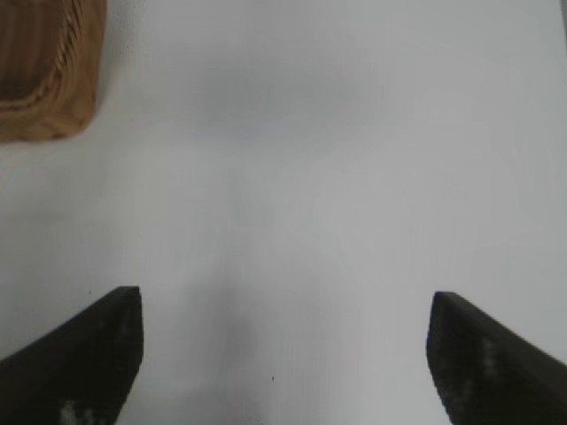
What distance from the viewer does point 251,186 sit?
365 mm

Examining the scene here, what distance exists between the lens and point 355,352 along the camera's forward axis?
336 millimetres

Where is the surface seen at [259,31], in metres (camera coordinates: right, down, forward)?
(-0.015, -0.147, 0.383)

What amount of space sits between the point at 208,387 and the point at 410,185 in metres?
0.221

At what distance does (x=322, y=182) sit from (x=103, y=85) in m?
0.199

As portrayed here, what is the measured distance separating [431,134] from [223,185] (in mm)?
180

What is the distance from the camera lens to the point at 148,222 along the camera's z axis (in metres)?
0.356

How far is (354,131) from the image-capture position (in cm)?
37.6

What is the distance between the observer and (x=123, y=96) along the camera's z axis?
1.217ft

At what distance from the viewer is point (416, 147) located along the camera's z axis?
14.87 inches

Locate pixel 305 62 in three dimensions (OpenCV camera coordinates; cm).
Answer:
(2.3, -12.1, 38.1)

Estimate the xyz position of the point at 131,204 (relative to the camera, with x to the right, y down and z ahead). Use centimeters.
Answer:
(-11.5, -0.1, 35.9)

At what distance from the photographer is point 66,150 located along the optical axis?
36.8 cm

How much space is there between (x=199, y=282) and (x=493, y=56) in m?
0.318

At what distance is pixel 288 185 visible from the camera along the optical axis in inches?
14.42

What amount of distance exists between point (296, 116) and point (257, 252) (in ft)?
0.385

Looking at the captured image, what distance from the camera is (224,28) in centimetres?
38.3

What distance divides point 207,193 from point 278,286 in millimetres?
93
